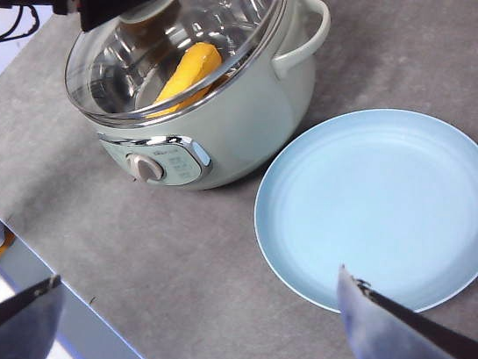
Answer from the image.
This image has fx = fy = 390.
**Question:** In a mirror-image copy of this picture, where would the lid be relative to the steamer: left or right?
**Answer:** Right.

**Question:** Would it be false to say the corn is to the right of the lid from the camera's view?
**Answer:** No.

